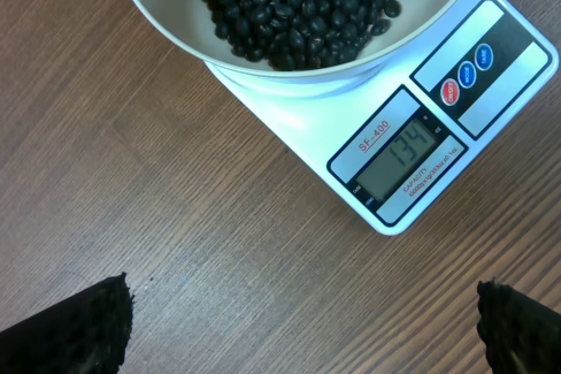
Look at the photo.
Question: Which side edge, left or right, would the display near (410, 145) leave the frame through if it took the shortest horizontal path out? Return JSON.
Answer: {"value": "right"}

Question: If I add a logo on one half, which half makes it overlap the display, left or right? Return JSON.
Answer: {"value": "right"}

